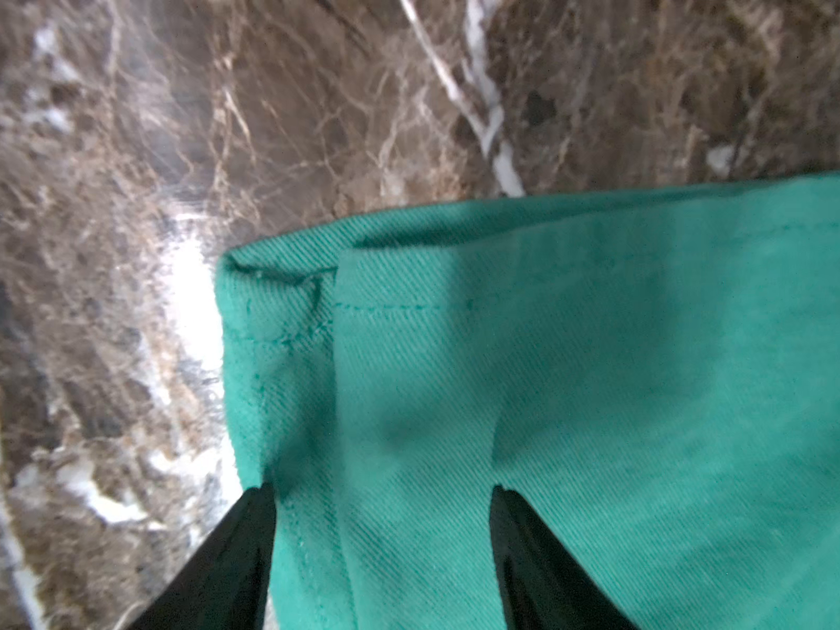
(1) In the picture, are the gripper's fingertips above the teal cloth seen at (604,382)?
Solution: no
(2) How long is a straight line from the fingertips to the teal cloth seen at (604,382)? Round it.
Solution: 7 centimeters
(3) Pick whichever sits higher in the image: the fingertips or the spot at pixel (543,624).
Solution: the fingertips
